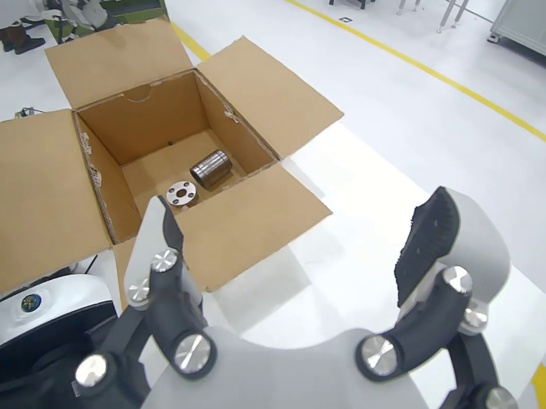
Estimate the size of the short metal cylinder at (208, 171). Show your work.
True size ~ 7.7 cm
Endpoints: (196, 181), (228, 157)
Size in pixels = sqrt((228 - 196)**2 + (181 - 157)**2) = 40 px
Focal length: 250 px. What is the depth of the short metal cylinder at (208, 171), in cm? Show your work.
Depth = focal length * true size / size in pixels = 250 * 7.7 / 40 = 48.1 cm
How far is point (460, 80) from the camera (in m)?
2.007
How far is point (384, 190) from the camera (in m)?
0.521
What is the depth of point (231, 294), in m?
0.407
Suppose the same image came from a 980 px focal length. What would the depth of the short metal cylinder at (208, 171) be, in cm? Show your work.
Depth = focal length * true size / size in pixels = 980 * 7.7 / 40 = 188.7 cm
